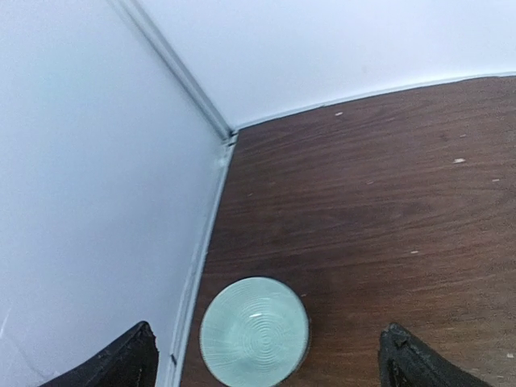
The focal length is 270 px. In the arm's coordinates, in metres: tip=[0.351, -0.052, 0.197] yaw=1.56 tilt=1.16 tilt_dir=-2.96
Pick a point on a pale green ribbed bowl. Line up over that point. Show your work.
Pale green ribbed bowl: pixel (254, 327)
Going straight down, the gripper lands at: (344, 367)
Error right in the picture ≈ -0.083 m
Error up in the picture ≈ 0.046 m
Picture right, in the arm's axes = (cos(yaw), sin(yaw)) = (cos(1.56), sin(1.56)) = (0.011, 1.000)
Picture up, in the arm's axes = (-sin(yaw), cos(yaw)) = (-1.000, 0.011)
Move = error right * picture right + error up * picture up = -0.083 * (0.011, 1.000) + 0.046 * (-1.000, 0.011) = (-0.047, -0.082) m
Goal = tip + move = (0.351, -0.052) + (-0.047, -0.082) = (0.304, -0.134) m
Distance to move = sqrt((-0.047)^2 + (-0.082)^2) = 0.095 m
Lined up before the move (within 0.02 m)? 0.095 >= 0.02, so no
